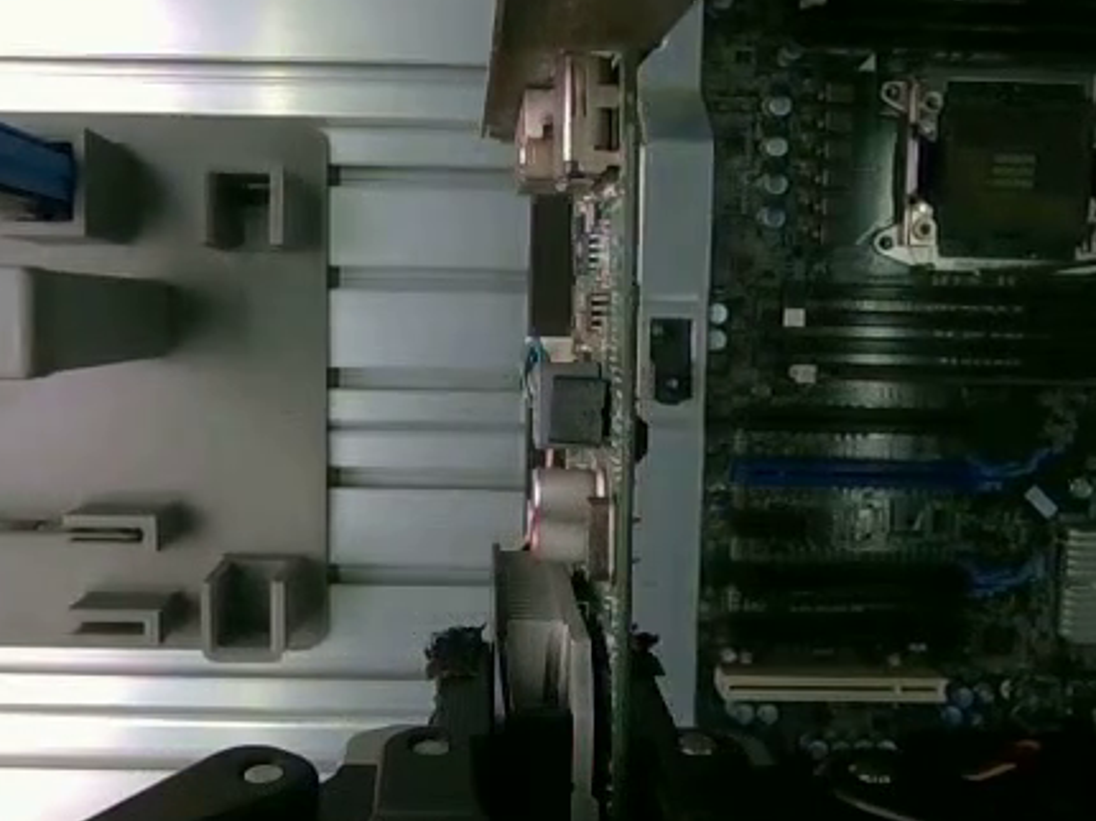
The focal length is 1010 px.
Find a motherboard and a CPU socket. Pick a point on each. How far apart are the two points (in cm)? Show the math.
Motherboard: at (1008, 373), depth ≈ 38.1 cm
CPU socket: at (1008, 169), depth ≈ 37.5 cm
Offset across the image ≈ 7.7 cm
Depth offset = 38.1 - 37.5 = 0.6 cm
Distance = √(offset across the image² + depth offset²) = √(7.7² + 0.6²) = 7.7 cm
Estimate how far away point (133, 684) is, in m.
0.410
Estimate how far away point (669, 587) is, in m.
0.235
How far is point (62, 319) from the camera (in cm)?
27.5
